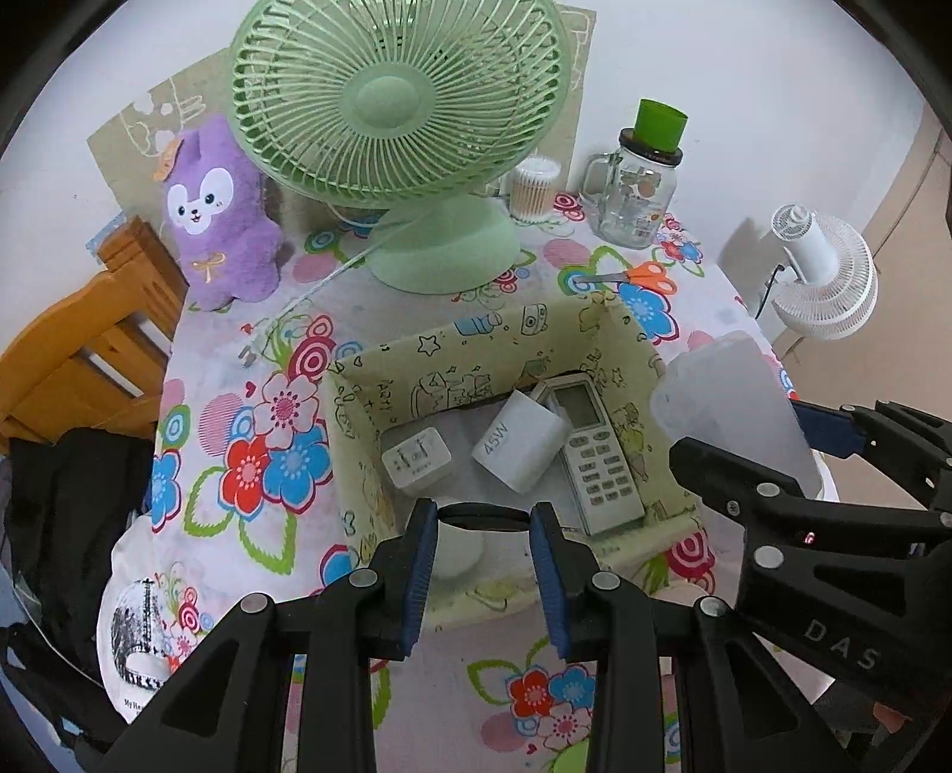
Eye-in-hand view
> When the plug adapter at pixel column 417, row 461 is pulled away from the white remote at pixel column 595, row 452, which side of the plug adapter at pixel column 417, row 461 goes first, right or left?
left
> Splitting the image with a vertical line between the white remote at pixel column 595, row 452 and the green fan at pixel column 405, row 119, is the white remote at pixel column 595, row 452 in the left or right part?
right
